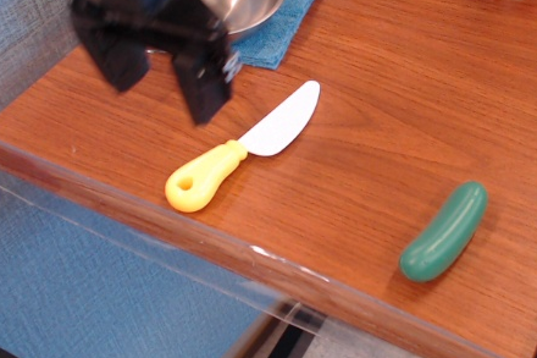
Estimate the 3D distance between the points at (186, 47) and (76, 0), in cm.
7.6
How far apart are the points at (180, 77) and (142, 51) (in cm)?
6.7
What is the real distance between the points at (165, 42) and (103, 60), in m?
0.05
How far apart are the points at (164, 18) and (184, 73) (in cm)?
2.7
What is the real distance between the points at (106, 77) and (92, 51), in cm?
1.9
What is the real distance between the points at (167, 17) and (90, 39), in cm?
5.9
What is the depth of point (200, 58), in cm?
34.6
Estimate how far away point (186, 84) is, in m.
0.36
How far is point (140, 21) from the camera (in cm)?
34.5
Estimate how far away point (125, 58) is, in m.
0.40
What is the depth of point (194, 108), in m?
0.37
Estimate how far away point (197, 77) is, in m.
0.35
